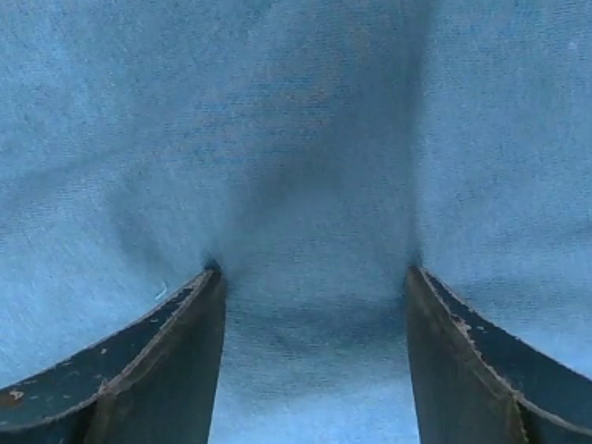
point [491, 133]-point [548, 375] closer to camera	point [548, 375]
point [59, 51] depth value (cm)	13.0
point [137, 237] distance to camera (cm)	14.8
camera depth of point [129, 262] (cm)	15.1
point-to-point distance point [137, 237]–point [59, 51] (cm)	4.5
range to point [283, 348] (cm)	16.7
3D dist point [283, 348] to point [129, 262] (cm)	4.7
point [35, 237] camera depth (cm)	14.7
